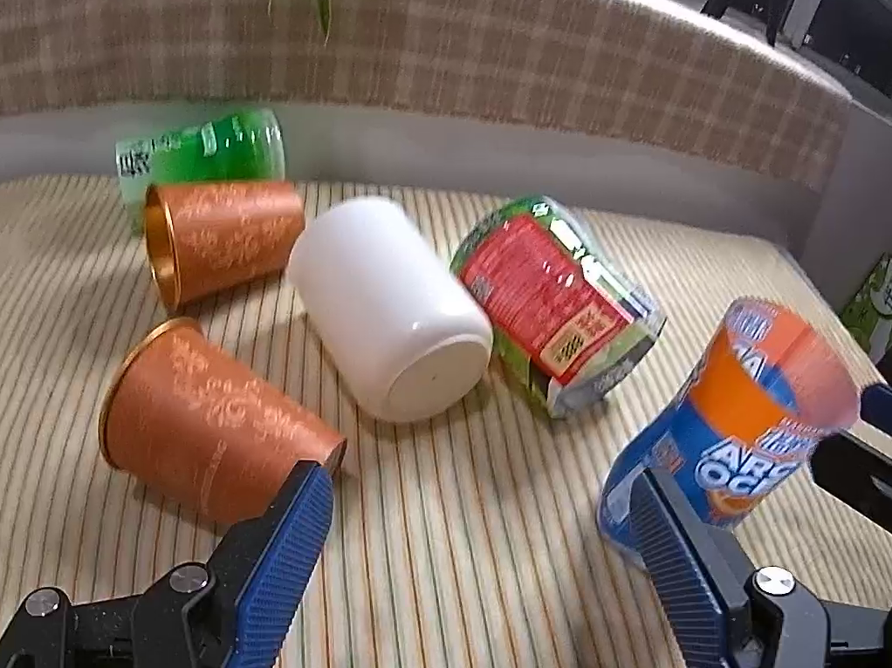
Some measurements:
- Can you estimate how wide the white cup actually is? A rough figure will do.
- Approx. 3 in.
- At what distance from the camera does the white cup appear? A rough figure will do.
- Approx. 9 in.
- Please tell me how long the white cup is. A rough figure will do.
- Approx. 4 in.
